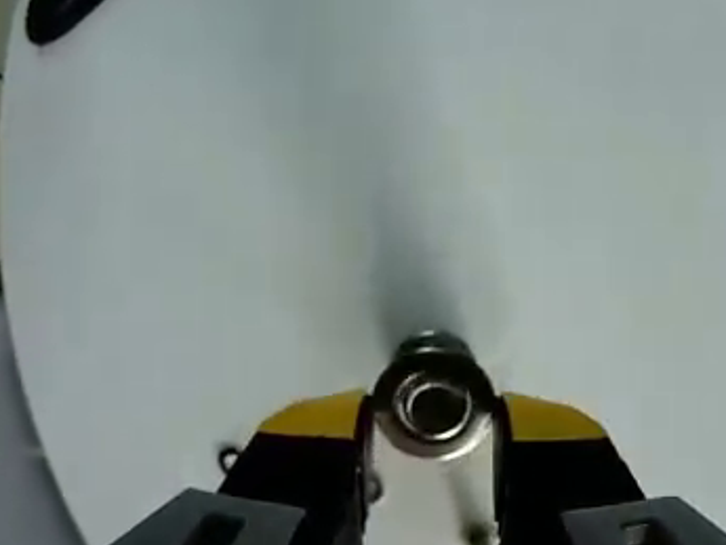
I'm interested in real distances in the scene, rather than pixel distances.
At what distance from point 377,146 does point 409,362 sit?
0.109 m

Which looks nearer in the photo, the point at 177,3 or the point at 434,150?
the point at 434,150

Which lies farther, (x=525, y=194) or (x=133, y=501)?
(x=133, y=501)

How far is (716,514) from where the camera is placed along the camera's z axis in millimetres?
166

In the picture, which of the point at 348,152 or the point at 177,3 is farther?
the point at 177,3

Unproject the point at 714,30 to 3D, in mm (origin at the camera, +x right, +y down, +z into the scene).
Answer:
(205, -136, 172)

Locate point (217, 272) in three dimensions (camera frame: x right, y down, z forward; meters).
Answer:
(-0.071, 0.002, 0.211)

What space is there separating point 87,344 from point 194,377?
7.8 cm

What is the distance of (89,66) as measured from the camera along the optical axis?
0.233 meters

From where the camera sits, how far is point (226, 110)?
214mm

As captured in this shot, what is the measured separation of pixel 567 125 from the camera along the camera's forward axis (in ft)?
0.613

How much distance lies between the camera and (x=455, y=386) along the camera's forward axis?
0.429 ft

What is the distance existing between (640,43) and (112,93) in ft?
1.013

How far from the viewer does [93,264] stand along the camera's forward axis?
8.85 inches

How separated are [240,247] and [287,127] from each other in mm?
62

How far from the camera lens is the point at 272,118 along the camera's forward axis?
0.687ft

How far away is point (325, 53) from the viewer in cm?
20.6

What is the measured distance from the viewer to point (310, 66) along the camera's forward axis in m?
0.207

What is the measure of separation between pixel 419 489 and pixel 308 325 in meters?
0.094

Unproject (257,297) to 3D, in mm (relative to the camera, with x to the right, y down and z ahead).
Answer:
(-50, 13, 207)

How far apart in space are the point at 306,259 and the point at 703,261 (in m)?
0.195
